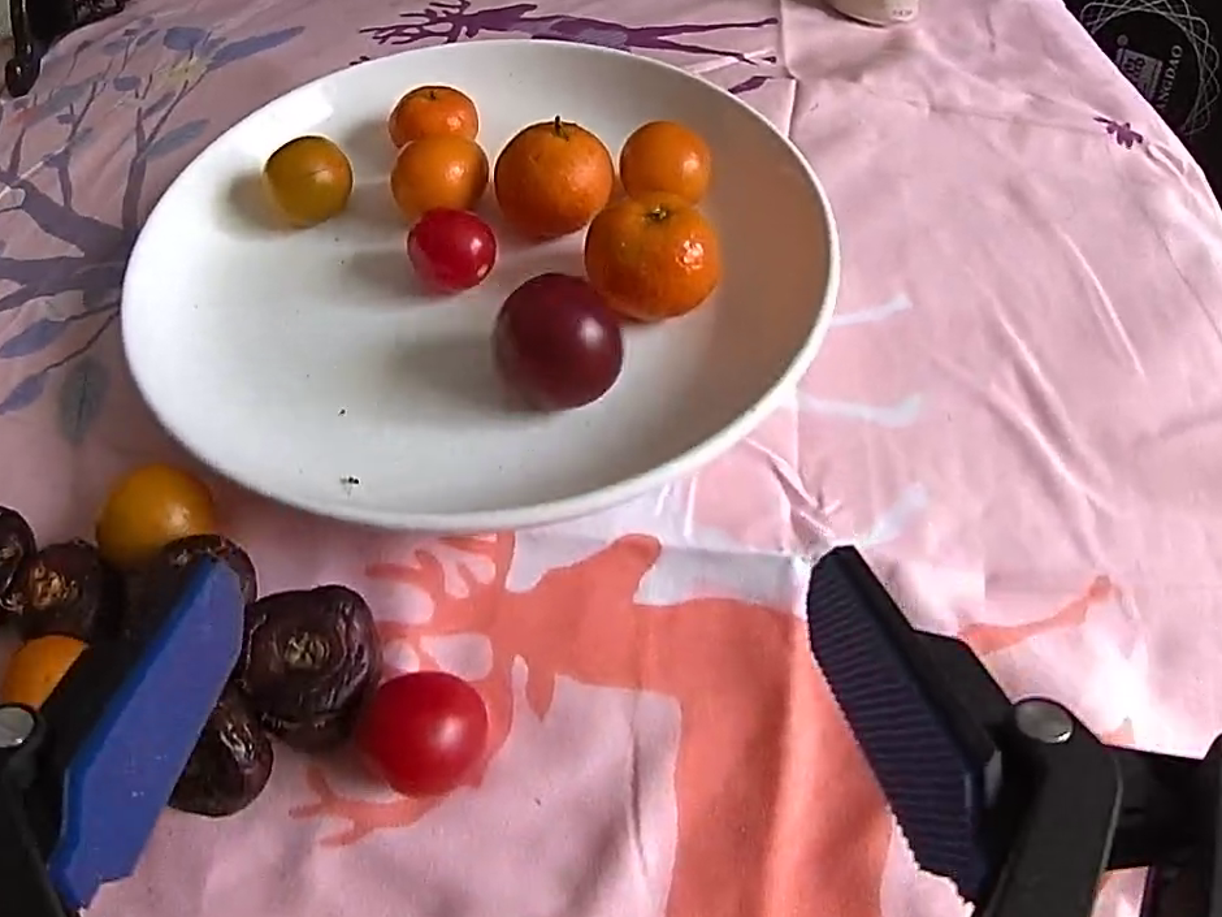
Cropping in from just one edge, from which edge, bottom or top, would the red tomato at (424, 730) survive longer than the dark purple plum?
Top.
A person stands in front of the camera, facing it. Which of their hands, right or left, is farther from the white plate at (230, 381)?
Left.
